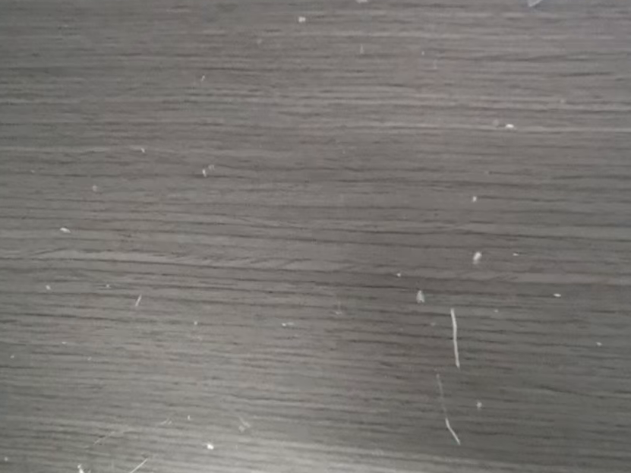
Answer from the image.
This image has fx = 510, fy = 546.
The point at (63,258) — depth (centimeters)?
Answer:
18.3
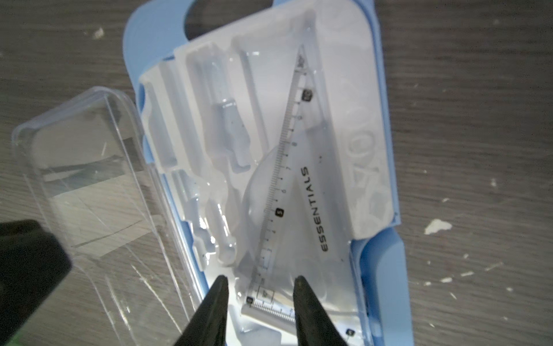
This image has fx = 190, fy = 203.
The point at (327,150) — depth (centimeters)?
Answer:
7.5
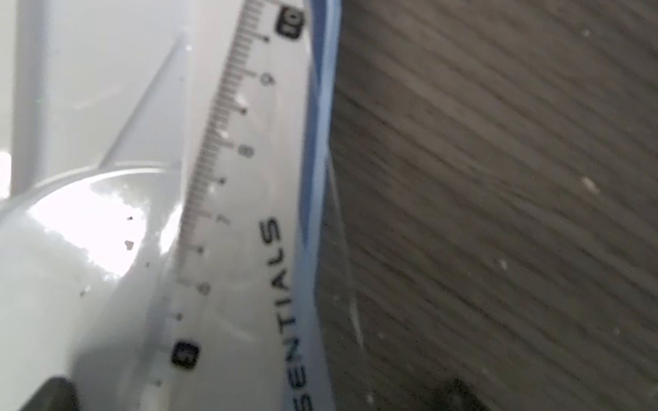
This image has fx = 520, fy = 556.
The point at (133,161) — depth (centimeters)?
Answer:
8.1
